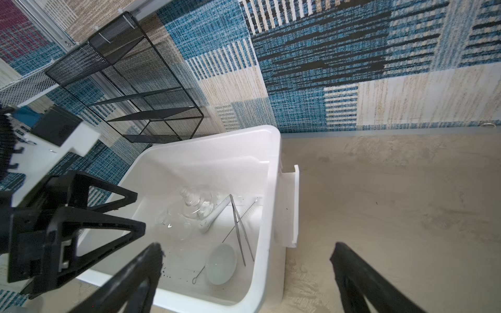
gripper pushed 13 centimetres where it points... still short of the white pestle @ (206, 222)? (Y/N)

Y

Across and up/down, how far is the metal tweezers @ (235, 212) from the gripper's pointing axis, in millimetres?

left 24 and down 208

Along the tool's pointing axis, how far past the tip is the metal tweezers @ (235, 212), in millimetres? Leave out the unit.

246

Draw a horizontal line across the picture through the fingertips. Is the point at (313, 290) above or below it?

below

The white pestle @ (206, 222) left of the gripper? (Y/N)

Y

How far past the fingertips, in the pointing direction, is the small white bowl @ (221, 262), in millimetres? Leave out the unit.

160

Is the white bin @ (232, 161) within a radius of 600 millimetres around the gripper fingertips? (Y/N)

Y

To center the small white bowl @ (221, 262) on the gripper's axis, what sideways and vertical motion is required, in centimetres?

left 4.8 and down 24.7

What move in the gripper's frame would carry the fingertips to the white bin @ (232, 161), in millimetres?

left 28, down 88 and forward 258

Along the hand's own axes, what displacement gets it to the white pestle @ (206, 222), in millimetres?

left 93, down 229 and forward 239

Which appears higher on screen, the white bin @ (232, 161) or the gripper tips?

the white bin @ (232, 161)

